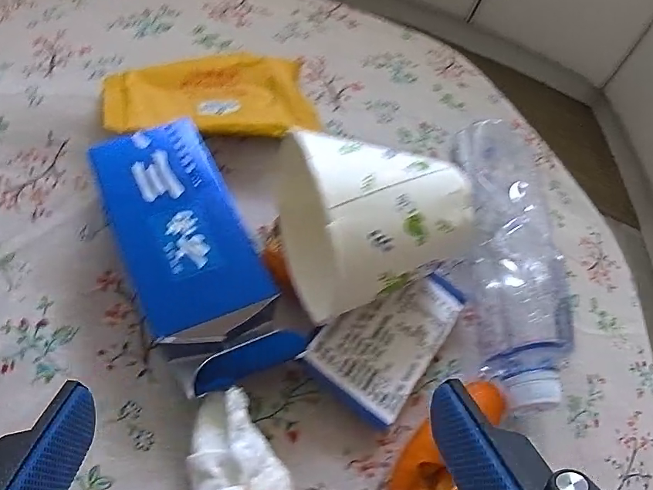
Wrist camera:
Input: When a scanner sweeps this picture from top to bottom, does it reach the paper cup at (366, 216) later than the white tissue at (241, 484)?
Output: No
Input: If I push the yellow packet at (228, 94) from its right side, will it move away from the centre or toward the centre of the photo?
Output: Away from the centre
Input: If the two objects were actually the same size, which would look bigger in the image, the yellow packet at (228, 94) or the paper cup at (366, 216)?
Output: The paper cup
Input: Listing the paper cup at (366, 216) and the white tissue at (241, 484) by position from left to right, someone accidentally reversed the order. Which ended up last, the paper cup at (366, 216) or the white tissue at (241, 484)?
Output: The white tissue
Input: Scanning the photo from its left edge to its right, does the centre come after or before the yellow packet at (228, 94)?
Output: After
Input: A laser rangefinder at the camera fires one pulse that strikes both the yellow packet at (228, 94) and the white tissue at (241, 484). Does the reflection off the yellow packet at (228, 94) come back later?
Output: Yes
